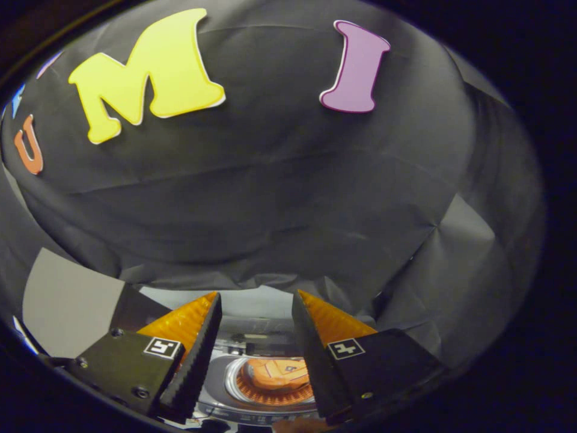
- estimated depth of point [231, 217]: 0.596 m
- farther object (point [315, 214] | point [211, 162]): Point [315, 214]
- farther one between point [366, 150] and point [398, 229]: Point [398, 229]
- camera-to-point [232, 245] distance: 0.732 m
